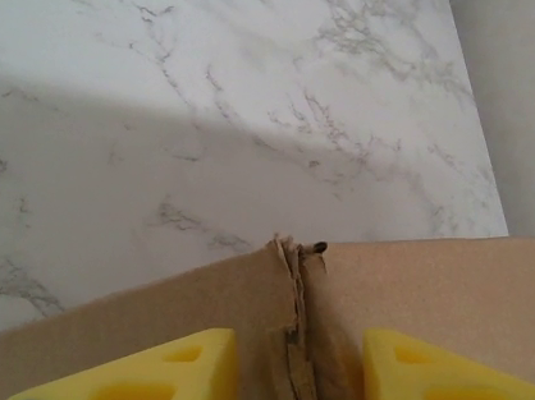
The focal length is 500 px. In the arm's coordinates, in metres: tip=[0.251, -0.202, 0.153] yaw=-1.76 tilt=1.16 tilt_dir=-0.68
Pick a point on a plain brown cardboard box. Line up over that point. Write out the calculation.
Plain brown cardboard box: pixel (521, 304)
Spot straight below the gripper: (291, 356)
Gap right in the picture ≈ 0.122 m
Gap up in the picture ≈ 0.032 m
Picture right, in the arm's axes = (cos(yaw), sin(yaw)) = (cos(-1.76), sin(-1.76)) = (-0.188, -0.982)
Picture up, in the arm's axes = (-sin(yaw), cos(yaw)) = (0.982, -0.188)
Move = gap right · picture right + gap up · picture up = 0.122 · (-0.188, -0.982) + 0.032 · (0.982, -0.188) = (0.008, -0.126) m
Target = tip + move = (0.251, -0.202) + (0.008, -0.126) = (0.259, -0.328) m
Distance to move = √(0.008² + (-0.126)²) = 0.126 m
Already lined up (within 0.02 m)? 0.126 ≥ 0.02, so no
